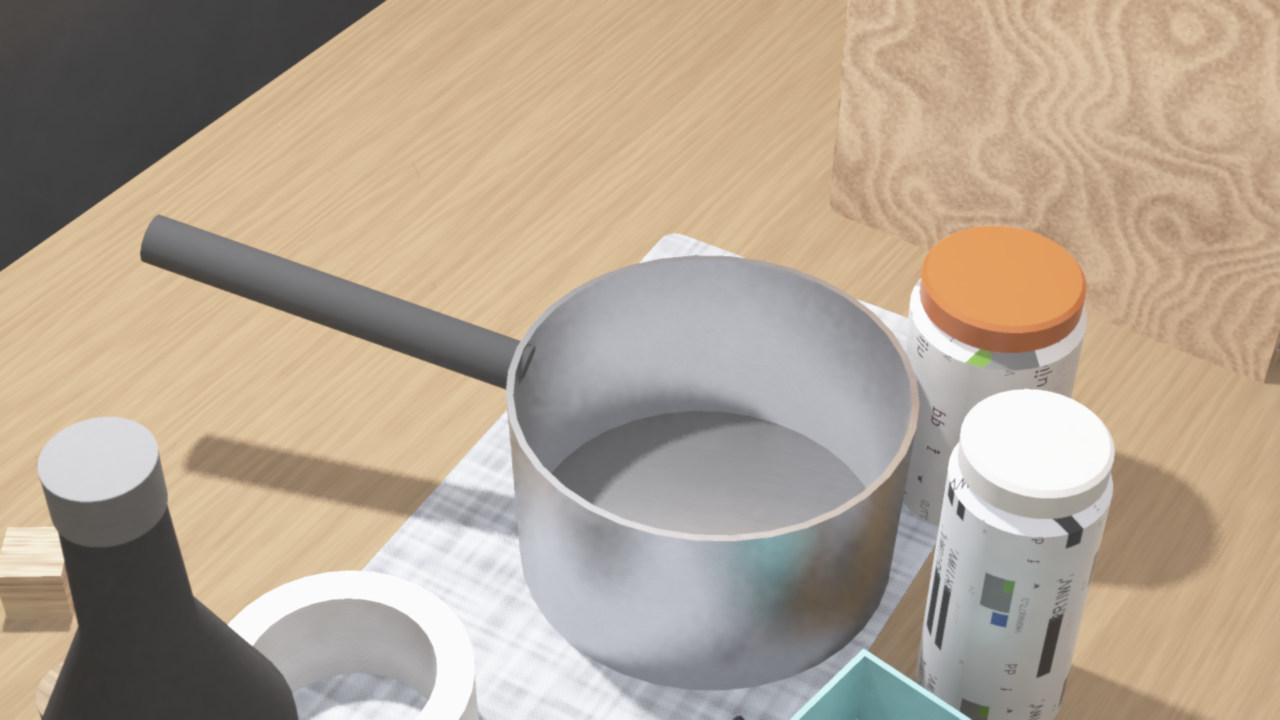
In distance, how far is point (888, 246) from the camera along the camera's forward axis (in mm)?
1050

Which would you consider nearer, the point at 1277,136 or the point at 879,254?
the point at 1277,136

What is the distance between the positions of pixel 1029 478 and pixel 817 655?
157 millimetres

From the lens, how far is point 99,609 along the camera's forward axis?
53.0 cm

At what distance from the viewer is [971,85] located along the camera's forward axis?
970mm

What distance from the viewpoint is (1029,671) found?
0.782 metres

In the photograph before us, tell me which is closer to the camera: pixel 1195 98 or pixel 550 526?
pixel 550 526

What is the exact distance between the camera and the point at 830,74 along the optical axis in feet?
3.815

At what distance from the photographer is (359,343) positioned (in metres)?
0.992

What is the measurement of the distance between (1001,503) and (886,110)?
13.09 inches

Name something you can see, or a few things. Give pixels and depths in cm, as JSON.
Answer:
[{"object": "cube", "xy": [34, 575], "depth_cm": 84.4}, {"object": "jar", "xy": [986, 338], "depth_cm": 82.0}]

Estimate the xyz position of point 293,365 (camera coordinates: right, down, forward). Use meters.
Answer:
(-0.168, 0.003, 0.980)

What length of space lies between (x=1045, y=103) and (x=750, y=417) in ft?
0.667

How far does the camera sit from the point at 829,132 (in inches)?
44.17

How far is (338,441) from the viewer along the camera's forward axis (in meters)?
0.942

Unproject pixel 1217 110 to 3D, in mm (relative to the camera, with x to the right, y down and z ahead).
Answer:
(258, -111, 901)

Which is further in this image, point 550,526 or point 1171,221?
point 1171,221

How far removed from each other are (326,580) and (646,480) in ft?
0.555
